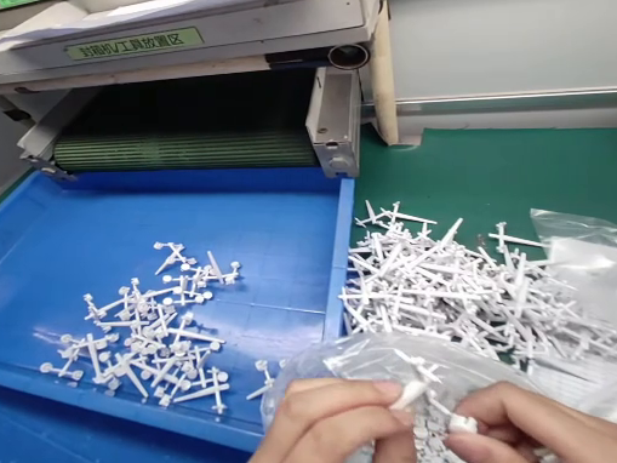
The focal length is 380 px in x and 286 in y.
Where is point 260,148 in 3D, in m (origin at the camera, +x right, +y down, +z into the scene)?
(-0.056, -0.130, 0.438)

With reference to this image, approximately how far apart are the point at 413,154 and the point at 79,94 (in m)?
0.53

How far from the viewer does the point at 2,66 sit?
316 millimetres

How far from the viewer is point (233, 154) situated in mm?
446

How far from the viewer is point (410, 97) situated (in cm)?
48.4

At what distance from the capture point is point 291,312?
0.47m

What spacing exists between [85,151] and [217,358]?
1.266 feet

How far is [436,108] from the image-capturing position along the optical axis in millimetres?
590

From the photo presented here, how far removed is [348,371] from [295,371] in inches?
1.42

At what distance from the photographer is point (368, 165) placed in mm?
569

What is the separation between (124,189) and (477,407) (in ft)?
1.98

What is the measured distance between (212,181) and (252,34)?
0.37m

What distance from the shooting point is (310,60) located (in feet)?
0.89

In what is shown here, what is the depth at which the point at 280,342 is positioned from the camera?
17.66 inches

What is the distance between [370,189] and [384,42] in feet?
0.82

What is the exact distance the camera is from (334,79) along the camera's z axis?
1.466 ft

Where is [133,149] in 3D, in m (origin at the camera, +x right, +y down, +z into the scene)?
(-0.232, -0.141, 0.469)

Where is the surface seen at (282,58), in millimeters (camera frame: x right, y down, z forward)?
(-18, -179, 271)
